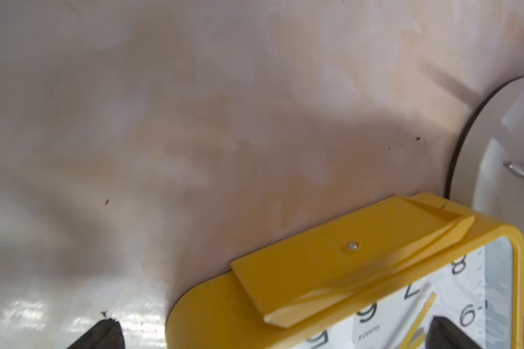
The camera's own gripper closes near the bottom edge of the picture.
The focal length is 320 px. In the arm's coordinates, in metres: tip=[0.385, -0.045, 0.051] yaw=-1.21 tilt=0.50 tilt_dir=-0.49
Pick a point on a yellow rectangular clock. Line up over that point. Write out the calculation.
Yellow rectangular clock: pixel (298, 337)
Spot straight below the gripper: (269, 338)
Gap right in the image ≈ 0.008 m
Gap up in the image ≈ 0.001 m
Image right, in the arm's axes = (cos(yaw), sin(yaw)) = (cos(-1.21), sin(-1.21)) = (0.353, -0.936)
Image up, in the arm's axes = (-sin(yaw), cos(yaw)) = (0.936, 0.353)
Move = gap right · image right + gap up · image up = 0.008 · (0.353, -0.936) + 0.001 · (0.936, 0.353) = (0.004, -0.007) m
Goal = tip + move = (0.385, -0.045) + (0.004, -0.007) = (0.389, -0.052) m
Distance to move = √(0.004² + (-0.007)²) = 0.008 m
Lined up before the move (within 0.02 m)? 0.008 < 0.02, so yes
